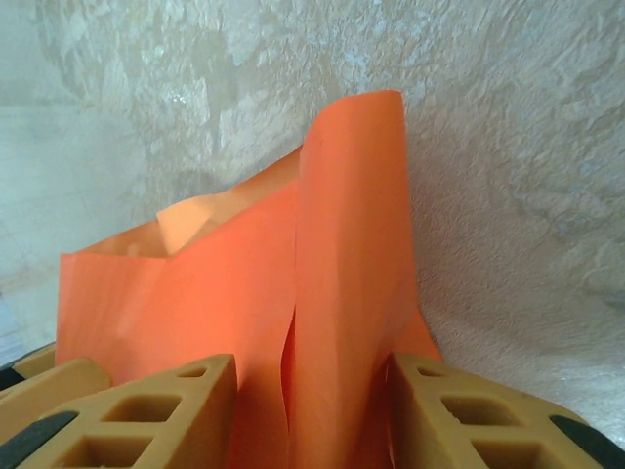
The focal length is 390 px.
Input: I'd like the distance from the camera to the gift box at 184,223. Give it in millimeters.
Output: 171
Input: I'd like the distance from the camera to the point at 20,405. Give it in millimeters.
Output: 122
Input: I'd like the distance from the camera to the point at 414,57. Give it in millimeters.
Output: 94
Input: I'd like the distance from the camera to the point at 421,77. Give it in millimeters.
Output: 95
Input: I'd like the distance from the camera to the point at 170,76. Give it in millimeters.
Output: 159
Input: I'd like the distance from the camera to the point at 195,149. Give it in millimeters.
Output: 161
